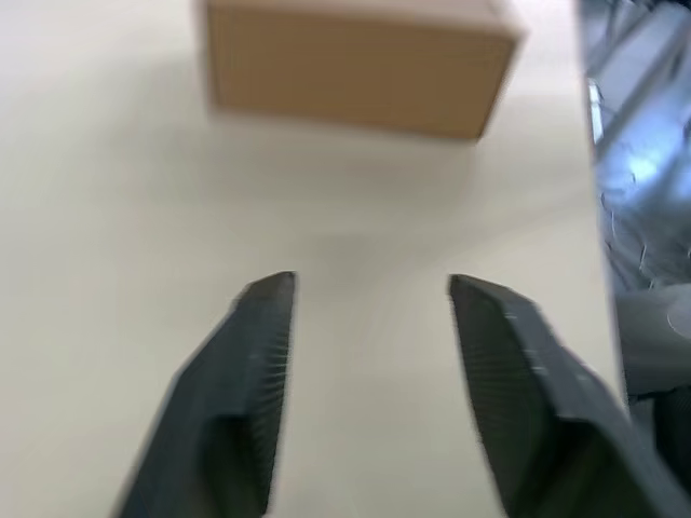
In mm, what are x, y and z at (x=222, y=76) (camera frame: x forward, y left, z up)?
(210, 61, 92)

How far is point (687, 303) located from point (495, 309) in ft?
1.365

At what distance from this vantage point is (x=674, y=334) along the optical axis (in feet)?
1.207

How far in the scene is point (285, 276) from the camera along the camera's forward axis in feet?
0.271

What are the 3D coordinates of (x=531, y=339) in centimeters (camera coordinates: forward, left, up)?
(6.7, -3.0, -1.3)

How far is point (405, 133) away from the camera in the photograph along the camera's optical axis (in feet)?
0.724

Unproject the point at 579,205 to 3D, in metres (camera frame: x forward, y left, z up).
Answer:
(0.202, -0.112, 0.026)

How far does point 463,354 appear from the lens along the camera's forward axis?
8.7cm

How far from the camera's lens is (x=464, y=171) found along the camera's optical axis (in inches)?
8.28

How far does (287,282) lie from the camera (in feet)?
0.268

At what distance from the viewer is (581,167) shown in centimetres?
22.3

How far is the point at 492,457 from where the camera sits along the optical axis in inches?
2.94

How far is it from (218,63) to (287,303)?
0.560 ft

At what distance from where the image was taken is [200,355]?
6.8cm

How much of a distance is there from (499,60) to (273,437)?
7.39 inches
